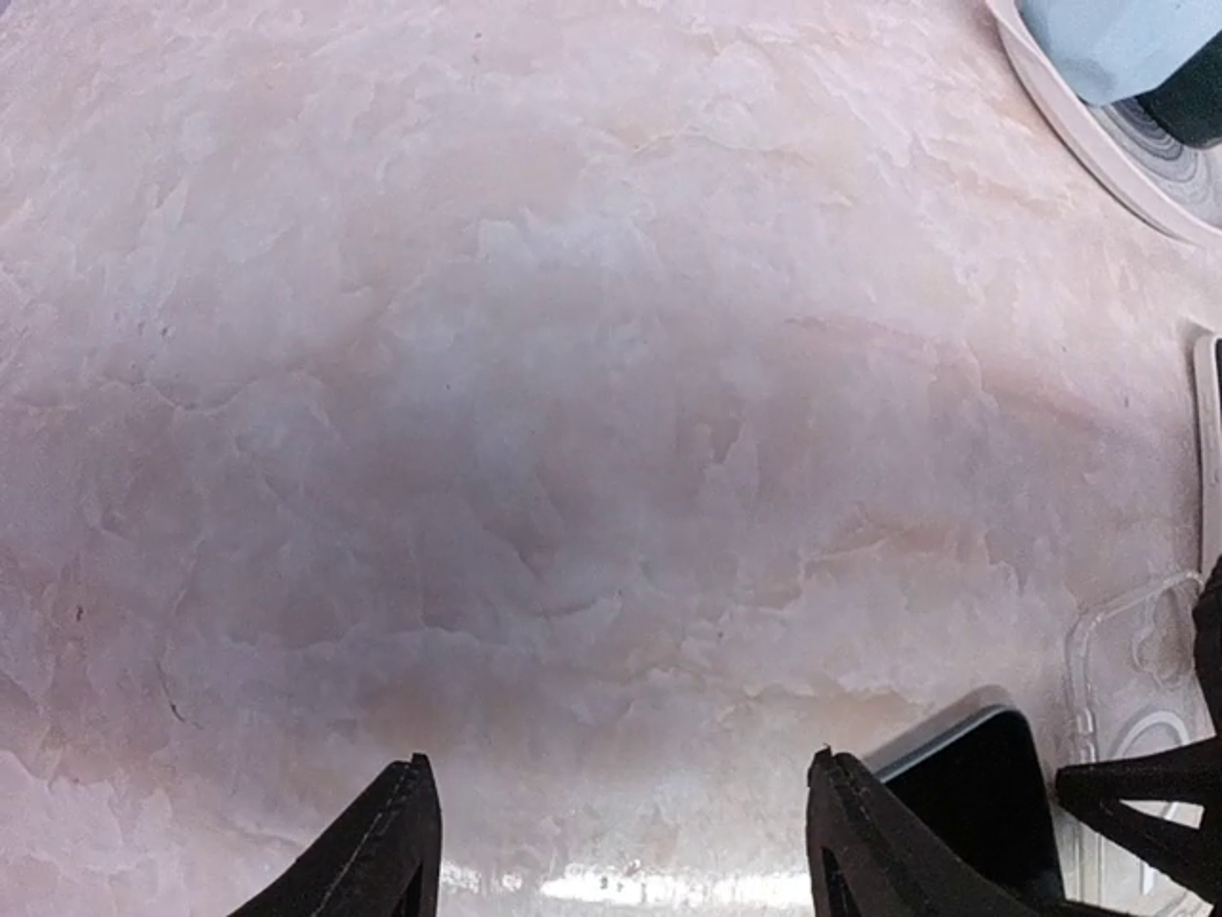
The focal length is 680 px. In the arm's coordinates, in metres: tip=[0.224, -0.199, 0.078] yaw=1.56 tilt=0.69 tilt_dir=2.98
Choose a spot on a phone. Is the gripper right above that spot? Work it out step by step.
Phone: pixel (974, 782)
Spot straight below the gripper: (583, 719)
Offset right in the image: about 0.114 m
Offset up in the image: about -0.030 m
Image right, in the arm's axes = (cos(yaw), sin(yaw)) = (cos(1.56), sin(1.56)) = (0.011, 1.000)
Image up, in the arm's axes = (-sin(yaw), cos(yaw)) = (-1.000, 0.011)
Move = offset right * image right + offset up * image up = 0.114 * (0.011, 1.000) + (-0.030) * (-1.000, 0.011) = (0.031, 0.114) m
Target = tip + move = (0.224, -0.199) + (0.031, 0.114) = (0.255, -0.085) m
Distance to move = sqrt(0.031^2 + 0.114^2) = 0.118 m
Lined up (within 0.02 m)? 0.118 >= 0.02, so no
